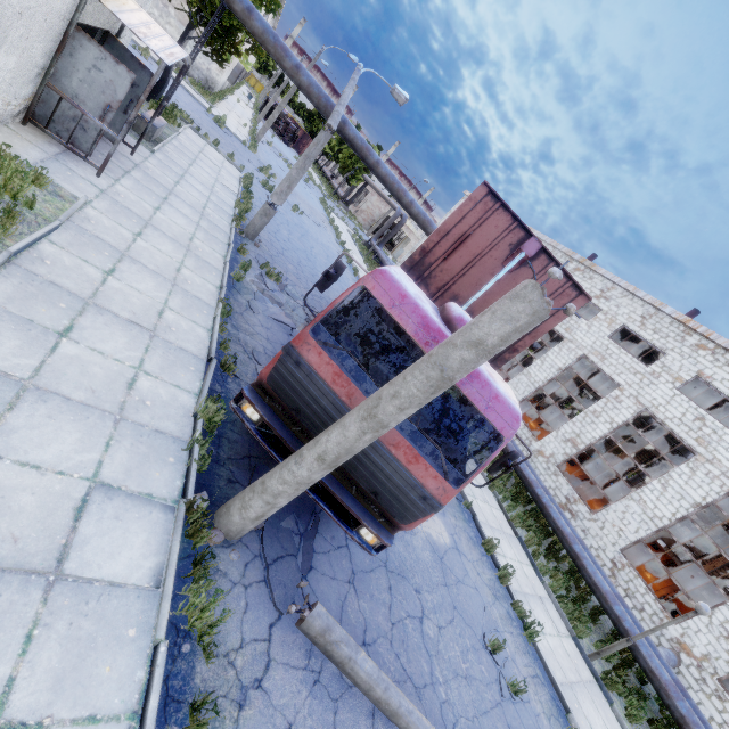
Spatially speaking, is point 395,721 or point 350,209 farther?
point 350,209

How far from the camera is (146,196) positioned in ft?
31.6

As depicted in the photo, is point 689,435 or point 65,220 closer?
point 65,220

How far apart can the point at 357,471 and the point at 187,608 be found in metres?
2.28

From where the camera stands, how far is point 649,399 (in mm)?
17891

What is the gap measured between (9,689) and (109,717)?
77cm

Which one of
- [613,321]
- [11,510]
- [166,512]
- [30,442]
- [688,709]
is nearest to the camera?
[11,510]

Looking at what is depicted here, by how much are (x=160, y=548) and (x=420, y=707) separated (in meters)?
4.35

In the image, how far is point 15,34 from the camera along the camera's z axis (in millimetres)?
5863

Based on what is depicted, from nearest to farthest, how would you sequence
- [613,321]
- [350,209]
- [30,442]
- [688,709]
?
1. [30,442]
2. [688,709]
3. [613,321]
4. [350,209]

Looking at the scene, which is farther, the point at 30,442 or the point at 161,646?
the point at 30,442

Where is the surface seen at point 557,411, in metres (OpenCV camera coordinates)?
(33.65, 8.24, 63.53)

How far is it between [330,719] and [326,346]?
433cm

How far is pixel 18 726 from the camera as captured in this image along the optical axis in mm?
2607

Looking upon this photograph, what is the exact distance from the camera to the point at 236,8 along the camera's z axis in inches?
435

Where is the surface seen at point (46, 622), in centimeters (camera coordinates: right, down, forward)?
(-267, 216, 305)

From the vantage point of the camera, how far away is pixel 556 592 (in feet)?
38.7

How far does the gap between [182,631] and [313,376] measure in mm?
2972

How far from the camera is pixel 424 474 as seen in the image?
4.62 metres

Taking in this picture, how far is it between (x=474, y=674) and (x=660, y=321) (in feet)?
66.3

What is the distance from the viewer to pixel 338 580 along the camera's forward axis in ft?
18.6

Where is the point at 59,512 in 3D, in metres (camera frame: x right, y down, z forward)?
(-3.00, 1.45, 3.59)

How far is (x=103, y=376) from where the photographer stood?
16.5ft
